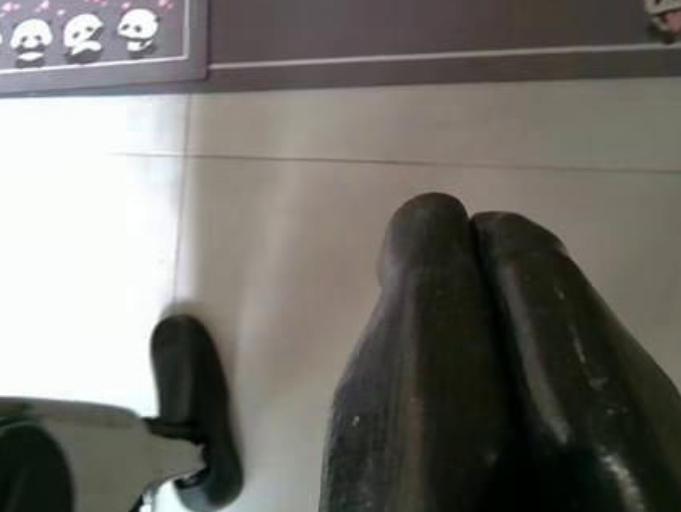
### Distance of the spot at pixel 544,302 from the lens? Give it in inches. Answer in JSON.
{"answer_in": 3}

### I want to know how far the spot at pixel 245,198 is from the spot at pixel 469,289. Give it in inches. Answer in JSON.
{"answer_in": 24}

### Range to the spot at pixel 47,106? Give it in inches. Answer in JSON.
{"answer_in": 29}

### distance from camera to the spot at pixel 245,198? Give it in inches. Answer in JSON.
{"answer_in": 26}

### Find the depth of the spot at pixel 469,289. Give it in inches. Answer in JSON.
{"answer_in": 3}

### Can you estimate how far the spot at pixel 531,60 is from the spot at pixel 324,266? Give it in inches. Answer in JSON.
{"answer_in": 11}

